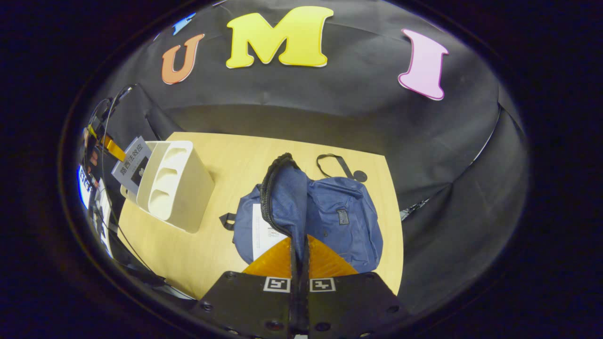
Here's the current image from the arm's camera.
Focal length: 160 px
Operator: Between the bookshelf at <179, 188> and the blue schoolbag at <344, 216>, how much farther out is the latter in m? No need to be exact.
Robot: 0.13 m farther.
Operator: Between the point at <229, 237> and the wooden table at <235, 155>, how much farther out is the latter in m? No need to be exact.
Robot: 0.21 m farther.
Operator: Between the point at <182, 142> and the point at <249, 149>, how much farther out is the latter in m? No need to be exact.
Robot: 0.29 m farther.
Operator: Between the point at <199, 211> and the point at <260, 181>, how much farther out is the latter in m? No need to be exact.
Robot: 0.12 m farther.
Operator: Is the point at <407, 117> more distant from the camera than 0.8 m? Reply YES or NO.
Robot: NO
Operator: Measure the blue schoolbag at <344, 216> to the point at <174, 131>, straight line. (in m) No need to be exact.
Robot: Roughly 1.08 m.
